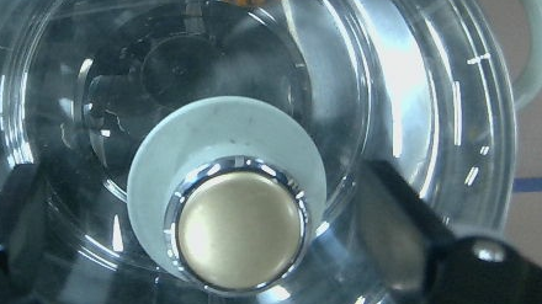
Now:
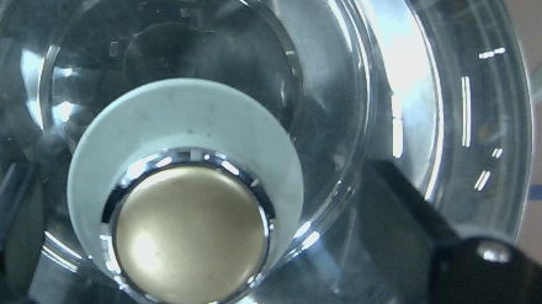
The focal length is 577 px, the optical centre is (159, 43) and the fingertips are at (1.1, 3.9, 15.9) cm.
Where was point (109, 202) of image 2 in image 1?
[170, 204]
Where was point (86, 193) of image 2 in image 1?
[143, 196]
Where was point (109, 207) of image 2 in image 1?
[171, 208]
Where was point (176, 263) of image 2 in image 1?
[228, 252]
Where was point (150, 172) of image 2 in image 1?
[205, 179]
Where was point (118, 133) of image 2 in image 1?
[172, 144]
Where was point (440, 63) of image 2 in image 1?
[436, 77]
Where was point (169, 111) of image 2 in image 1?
[215, 124]
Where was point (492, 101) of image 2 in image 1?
[479, 103]
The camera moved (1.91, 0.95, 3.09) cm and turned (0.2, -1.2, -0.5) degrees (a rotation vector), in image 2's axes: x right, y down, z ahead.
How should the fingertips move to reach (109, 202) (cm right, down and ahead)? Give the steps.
Same point in image 1: (170, 204)
Lens distortion: small
Without the rotation = (170, 204) rotated by (-0.2, 1.2, 0.5) degrees = (181, 206)
Shift in x = 181 - 109 = 72 px
Pixels from centre = 181 - 159 = 22 px
Depth = (focal length * move right - pixels from centre * move ahead) / shift = (577 * 1.91 - 22 * 3.09) / 72 = (1102.07 - 67.98) / 72 = 1034.09 / 72 = 14.4 cm
Right of the camera = (x - centre x) * depth / focal length = (109 - 159) * 14.4 / 577 = -1.2 cm
Down from the camera = (y - centre y) * depth / focal length = (202 - 43) * 14.4 / 577 = 4.0 cm
Offset = (right, down, depth) - fingertips = (-1.2, 4.0, 14.4) - (1.1, 3.9, 15.9) = (-2.3, 0.1, -1.5) cm
Between the fingers? maybe
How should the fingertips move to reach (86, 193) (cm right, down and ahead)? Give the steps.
Same point in image 1: (143, 196)
Lens distortion: small
Without the rotation = (143, 196) rotated by (-0.2, 1.2, 0.5) degrees = (154, 198)
Shift in x = 154 - 86 = 68 px
Pixels from centre = 154 - 159 = -5 px
Depth = (focal length * move right - pixels from centre * move ahead) / shift = (577 * 1.91 - (-5) * 3.09) / 68 = (1102.07 - (-15.45)) / 68 = 1117.52 / 68 = 16.4 cm
Right of the camera = (x - centre x) * depth / focal length = (86 - 159) * 16.4 / 577 = -2.1 cm
Down from the camera = (y - centre y) * depth / focal length = (193 - 43) * 16.4 / 577 = 4.3 cm
Offset = (right, down, depth) - fingertips = (-2.1, 4.3, 16.4) - (1.1, 3.9, 15.9) = (-3.2, 0.4, 0.5) cm
Between the fingers? maybe
